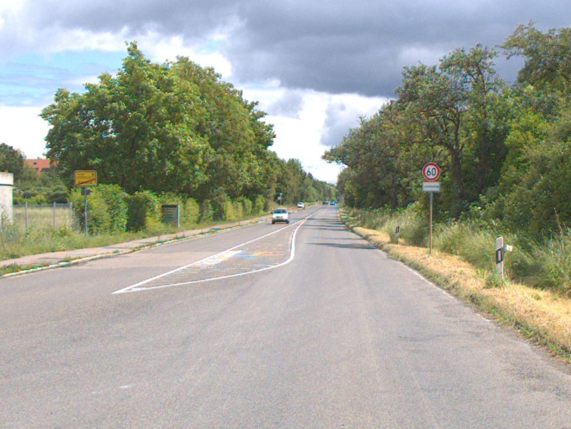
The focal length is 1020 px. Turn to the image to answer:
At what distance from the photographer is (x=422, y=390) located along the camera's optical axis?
879cm

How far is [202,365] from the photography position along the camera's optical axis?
33.5 feet

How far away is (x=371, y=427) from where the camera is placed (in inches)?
287

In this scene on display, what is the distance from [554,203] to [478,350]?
18318mm

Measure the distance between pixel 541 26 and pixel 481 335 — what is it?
38.1 meters

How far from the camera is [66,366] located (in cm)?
1031

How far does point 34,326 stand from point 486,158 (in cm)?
3400

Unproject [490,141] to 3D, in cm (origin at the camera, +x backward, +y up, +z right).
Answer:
(-4466, 307, 908)

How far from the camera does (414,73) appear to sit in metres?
46.9

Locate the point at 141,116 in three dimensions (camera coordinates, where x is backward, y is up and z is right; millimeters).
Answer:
(-57092, 5157, -7908)

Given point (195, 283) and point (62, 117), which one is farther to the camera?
point (62, 117)

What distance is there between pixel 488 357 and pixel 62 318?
254 inches

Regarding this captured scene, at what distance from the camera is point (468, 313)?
15591mm

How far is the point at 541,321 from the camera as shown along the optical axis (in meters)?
13.1

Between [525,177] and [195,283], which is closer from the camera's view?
[195,283]

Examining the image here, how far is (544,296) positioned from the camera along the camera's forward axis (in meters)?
17.1

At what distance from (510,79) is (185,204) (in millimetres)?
38723

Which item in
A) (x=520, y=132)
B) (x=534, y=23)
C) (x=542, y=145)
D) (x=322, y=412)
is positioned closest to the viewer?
(x=322, y=412)

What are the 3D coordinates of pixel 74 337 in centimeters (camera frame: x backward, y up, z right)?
(-1245, -140, -251)

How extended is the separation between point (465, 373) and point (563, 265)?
37.2ft

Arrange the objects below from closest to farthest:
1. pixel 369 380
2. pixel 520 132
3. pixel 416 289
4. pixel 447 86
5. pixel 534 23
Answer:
pixel 369 380, pixel 416 289, pixel 520 132, pixel 447 86, pixel 534 23

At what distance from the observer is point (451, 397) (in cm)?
854
